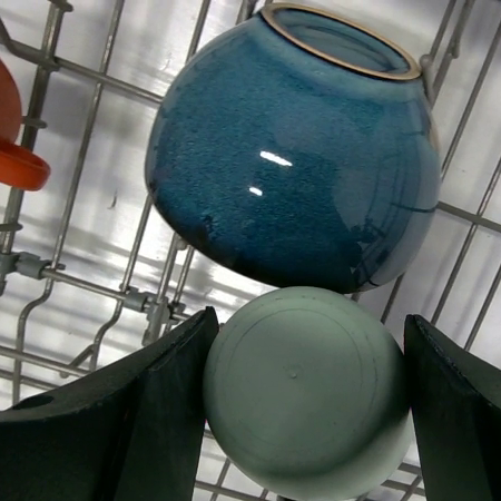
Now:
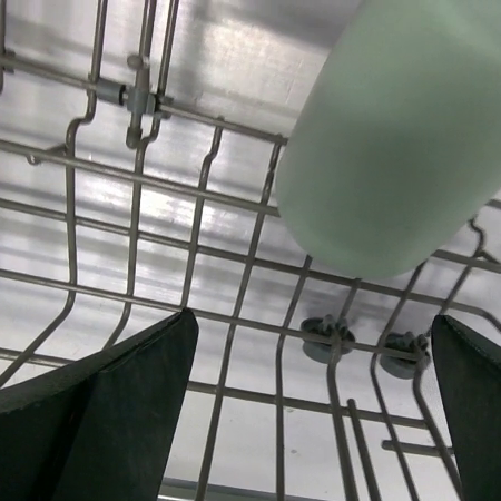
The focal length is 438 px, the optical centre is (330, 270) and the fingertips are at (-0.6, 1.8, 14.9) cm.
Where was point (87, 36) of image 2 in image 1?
[125, 243]
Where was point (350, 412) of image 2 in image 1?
out of view
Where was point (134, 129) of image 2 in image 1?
[149, 335]
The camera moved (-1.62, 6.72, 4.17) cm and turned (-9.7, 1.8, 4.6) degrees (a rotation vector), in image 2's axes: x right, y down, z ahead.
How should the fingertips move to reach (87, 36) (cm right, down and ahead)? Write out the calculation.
Same point in image 1: (125, 243)
Lens distortion: small
Corrected for the turn = (125, 243) rotated by (9.7, -1.8, -4.6) degrees = (99, 184)
Parallax in y = 184 - 36 = 148 px
Pixels from centre = 184 - 270 = -86 px
Depth = (focal length · move down - pixels from centre · move ahead) / parallax = (438 · 6.72 - (-86) · 4.17) / 148 = (2943.36 - (-358.62)) / 148 = 3301.98 / 148 = 22.3 cm
Right of the camera ≈ -12.6 cm
Down from the camera ≈ -12.1 cm
From the fingertips = (right, down, depth) - fingertips = (-12.6, -12.1, 22.3) - (-0.6, 1.8, 14.9) = (-12.0, -13.9, 7.4) cm
Between the fingers? no
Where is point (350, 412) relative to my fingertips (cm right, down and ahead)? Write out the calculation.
Same point in image 1: out of view, so can't triangulate
Depth by eye ≈ 22.5 cm
Right of the camera = (x - centre x) · depth / focal length = (350 - 330) · 22.5 / 438 = 1.0 cm
Down from the camera = (y - centre y) · depth / focal length = (412 - 270) · 22.5 / 438 = 7.3 cm
From the fingertips = (right, down, depth) - fingertips = (1.0, 7.3, 22.5) - (-0.6, 1.8, 14.9) = (1.6, 5.5, 7.6) cm
Between the fingers? no
